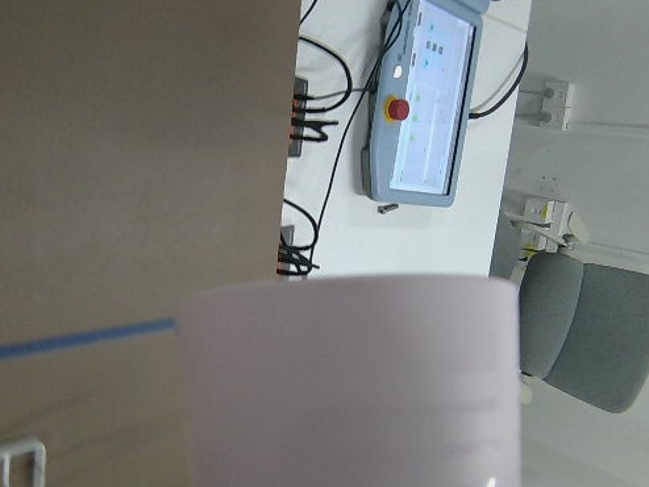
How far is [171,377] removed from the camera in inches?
20.86

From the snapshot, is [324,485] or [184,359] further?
[184,359]

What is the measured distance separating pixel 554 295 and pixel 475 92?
1.162 meters

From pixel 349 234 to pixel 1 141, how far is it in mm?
524

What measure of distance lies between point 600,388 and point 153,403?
5.634ft

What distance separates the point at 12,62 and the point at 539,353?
1877mm

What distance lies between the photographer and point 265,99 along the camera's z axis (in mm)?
545

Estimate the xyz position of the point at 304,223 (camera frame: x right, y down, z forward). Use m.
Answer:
(-0.024, -0.025, 0.749)

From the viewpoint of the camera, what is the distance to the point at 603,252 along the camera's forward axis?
2256 mm

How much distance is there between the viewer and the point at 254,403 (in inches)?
5.31

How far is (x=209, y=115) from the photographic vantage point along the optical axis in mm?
504

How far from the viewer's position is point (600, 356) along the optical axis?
192.0 centimetres

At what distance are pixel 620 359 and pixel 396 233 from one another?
4.229 feet

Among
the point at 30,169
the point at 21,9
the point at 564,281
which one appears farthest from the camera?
the point at 564,281

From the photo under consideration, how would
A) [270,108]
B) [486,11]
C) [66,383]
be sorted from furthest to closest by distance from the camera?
[486,11] > [270,108] > [66,383]

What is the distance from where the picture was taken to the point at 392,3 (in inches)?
31.23

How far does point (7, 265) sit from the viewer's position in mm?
404

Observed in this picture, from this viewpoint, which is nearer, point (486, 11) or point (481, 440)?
point (481, 440)

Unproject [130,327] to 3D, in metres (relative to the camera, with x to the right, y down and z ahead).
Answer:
(-0.157, 0.068, 0.487)

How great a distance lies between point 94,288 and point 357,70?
47.1 cm

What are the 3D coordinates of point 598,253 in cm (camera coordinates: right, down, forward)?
(100.0, 3.6, 227.0)

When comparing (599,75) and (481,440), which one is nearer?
(481,440)

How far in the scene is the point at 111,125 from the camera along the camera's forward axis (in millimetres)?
439
